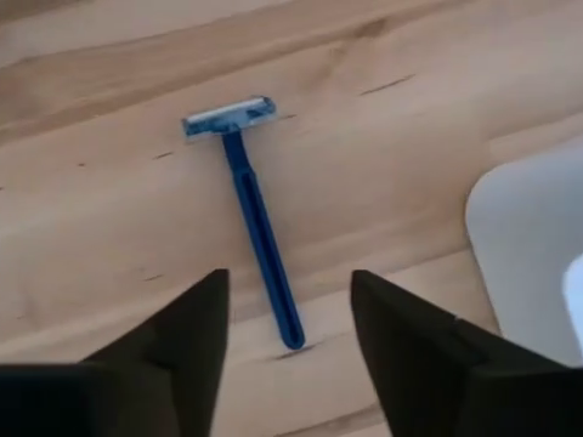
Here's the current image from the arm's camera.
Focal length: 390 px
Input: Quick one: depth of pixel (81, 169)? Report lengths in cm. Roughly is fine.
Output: It's 17 centimeters away.
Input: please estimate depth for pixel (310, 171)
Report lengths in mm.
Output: I'd estimate 188 millimeters.
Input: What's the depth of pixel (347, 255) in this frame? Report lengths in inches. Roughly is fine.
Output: Somewhere near 8 inches.
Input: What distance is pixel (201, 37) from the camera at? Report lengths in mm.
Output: Looks like 179 millimeters.
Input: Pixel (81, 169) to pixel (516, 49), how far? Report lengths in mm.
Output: Somewhere around 215 millimeters.
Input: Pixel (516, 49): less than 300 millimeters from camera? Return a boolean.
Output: true
